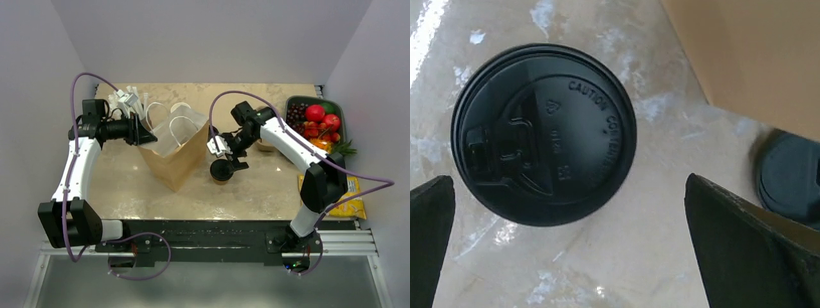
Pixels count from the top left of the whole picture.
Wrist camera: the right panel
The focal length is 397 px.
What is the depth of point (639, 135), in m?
0.291
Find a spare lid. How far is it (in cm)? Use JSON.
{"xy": [816, 181], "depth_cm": 30.6}
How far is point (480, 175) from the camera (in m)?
0.184
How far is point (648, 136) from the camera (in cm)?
29.2
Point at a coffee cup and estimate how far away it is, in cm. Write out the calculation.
Position in the image: (542, 135)
Opposite edges: (451, 135), (636, 135)
Size in the image = 636 - 451 = 185 px
True size ~ 8.8 cm
Distance from the camera = focal length * true size / size in the image = 397 * 8.8 / 185 = 18.9 cm
